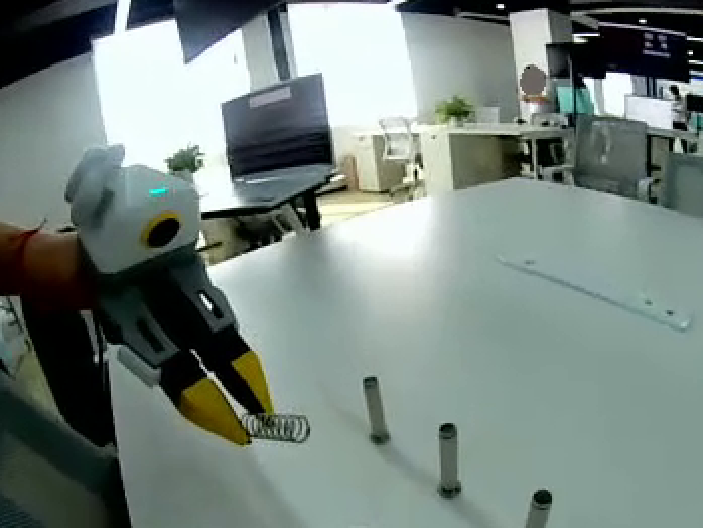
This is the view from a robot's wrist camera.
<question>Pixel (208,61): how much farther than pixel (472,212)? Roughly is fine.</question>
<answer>2906mm</answer>
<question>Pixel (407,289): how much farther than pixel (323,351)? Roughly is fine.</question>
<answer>118mm</answer>
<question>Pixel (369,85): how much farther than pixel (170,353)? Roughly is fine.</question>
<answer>4526mm</answer>
